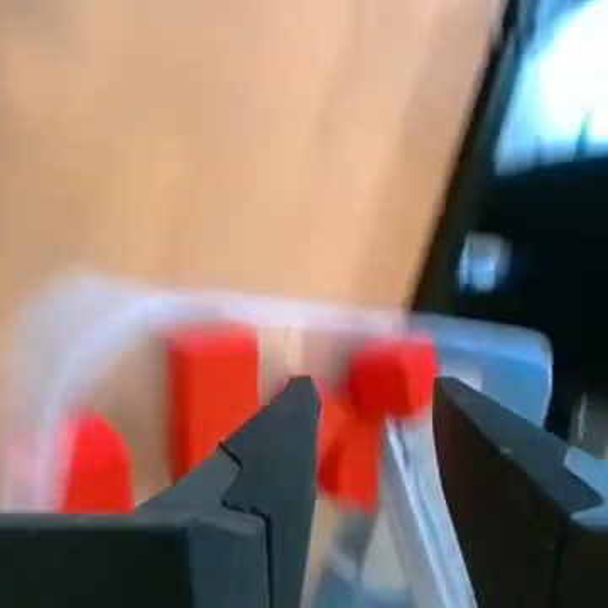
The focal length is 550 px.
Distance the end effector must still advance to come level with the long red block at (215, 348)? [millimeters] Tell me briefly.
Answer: Looks like 73 mm.
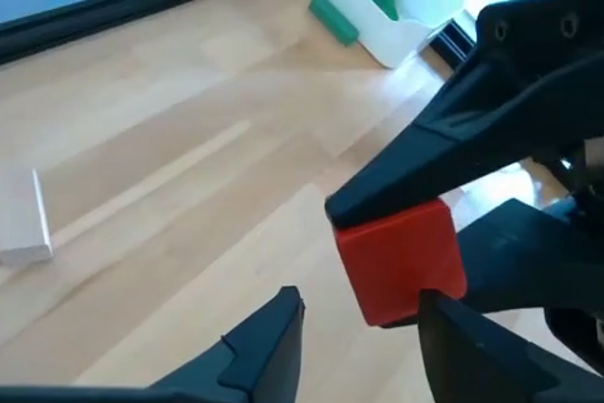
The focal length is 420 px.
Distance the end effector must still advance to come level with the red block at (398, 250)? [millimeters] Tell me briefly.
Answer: Looks like 6 mm.
